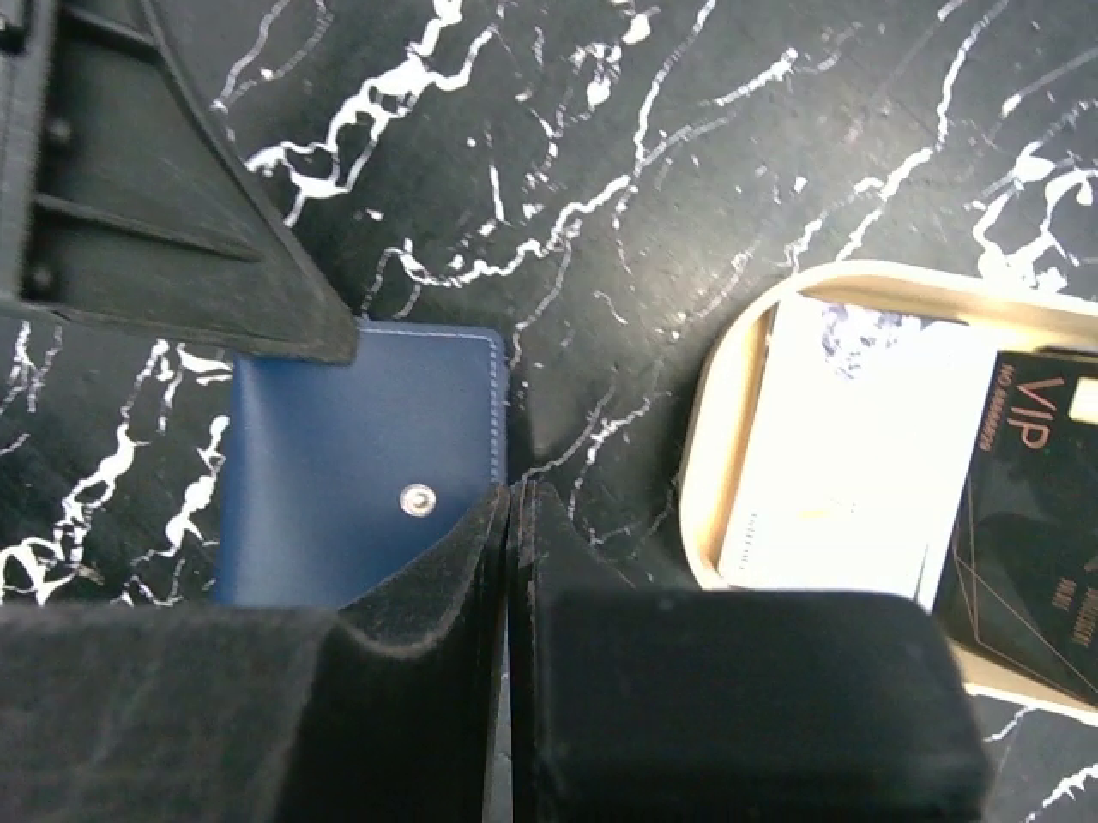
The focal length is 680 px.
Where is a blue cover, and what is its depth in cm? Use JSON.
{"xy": [330, 441], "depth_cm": 18.5}
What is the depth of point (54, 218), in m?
0.140
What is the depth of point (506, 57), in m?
0.214
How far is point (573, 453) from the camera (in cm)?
22.1
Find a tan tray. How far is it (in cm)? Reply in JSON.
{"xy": [1031, 321], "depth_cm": 18.6}
